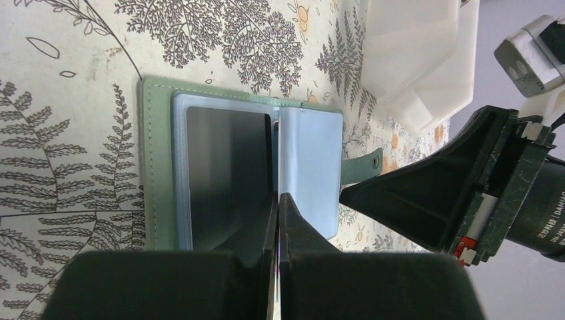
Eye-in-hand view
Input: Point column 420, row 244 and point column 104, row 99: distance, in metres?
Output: 0.202 m
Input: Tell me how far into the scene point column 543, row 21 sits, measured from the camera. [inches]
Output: 6.4 in
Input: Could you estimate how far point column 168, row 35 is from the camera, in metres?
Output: 0.123 m
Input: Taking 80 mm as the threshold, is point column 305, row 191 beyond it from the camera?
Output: yes
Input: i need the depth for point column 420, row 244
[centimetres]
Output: 19.8 cm
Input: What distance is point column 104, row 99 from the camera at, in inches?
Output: 4.1 in
